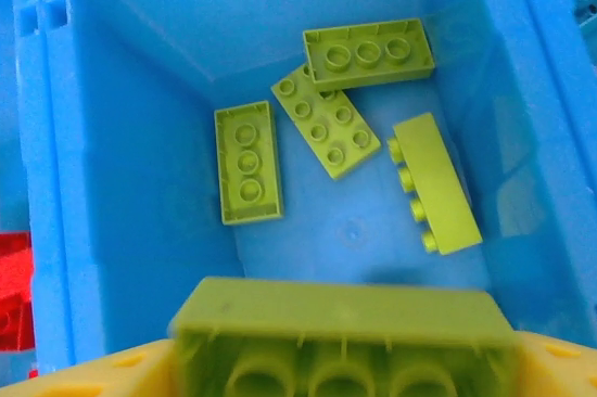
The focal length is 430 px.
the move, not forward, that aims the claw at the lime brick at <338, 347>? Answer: 0.1 cm left; 1.2 cm up
